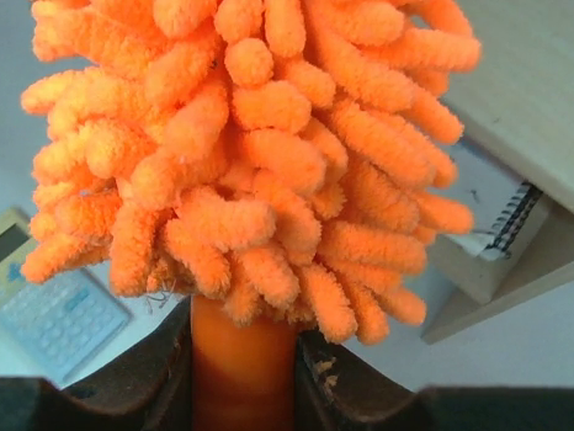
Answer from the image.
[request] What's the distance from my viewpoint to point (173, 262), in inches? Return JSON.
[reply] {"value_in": 4}
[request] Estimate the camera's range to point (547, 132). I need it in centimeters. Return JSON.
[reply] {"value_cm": 28}
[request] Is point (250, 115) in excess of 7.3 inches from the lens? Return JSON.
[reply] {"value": false}
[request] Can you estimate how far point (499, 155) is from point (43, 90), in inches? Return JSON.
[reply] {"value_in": 10}
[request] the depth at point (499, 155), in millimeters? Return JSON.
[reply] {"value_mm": 282}
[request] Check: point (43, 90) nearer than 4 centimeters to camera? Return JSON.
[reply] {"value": false}
